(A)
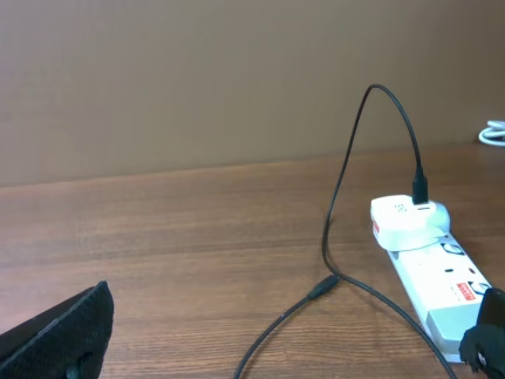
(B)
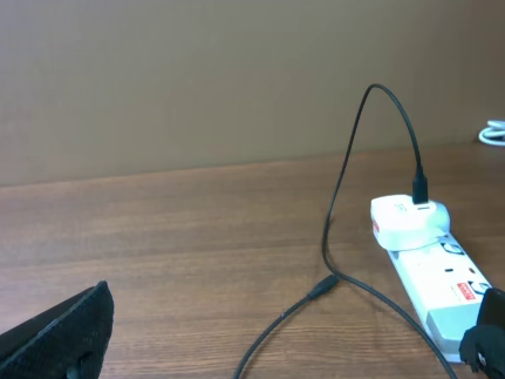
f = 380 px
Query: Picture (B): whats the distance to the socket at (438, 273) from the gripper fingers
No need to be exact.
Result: 269 millimeters
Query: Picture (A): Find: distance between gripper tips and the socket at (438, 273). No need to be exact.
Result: 269 millimeters
